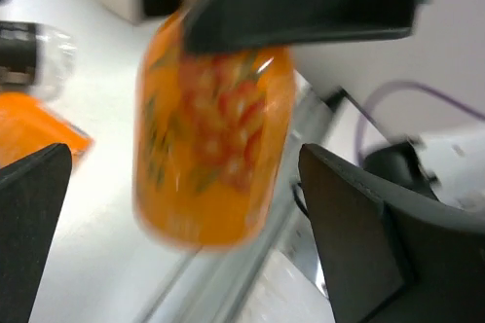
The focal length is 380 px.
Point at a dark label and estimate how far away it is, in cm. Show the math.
Position in the image: (15, 37)
Opposite edges: (15, 21), (15, 84)
Apparent size = 84 - 21 = 63 px
True size: about 5.8 cm
Depth = focal length * true size / apparent size = 380 * 5.8 / 63 = 35.0 cm
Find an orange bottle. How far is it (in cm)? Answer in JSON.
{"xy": [13, 124], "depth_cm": 30.7}
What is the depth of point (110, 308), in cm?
32.1
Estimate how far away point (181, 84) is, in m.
0.126
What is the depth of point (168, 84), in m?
0.128
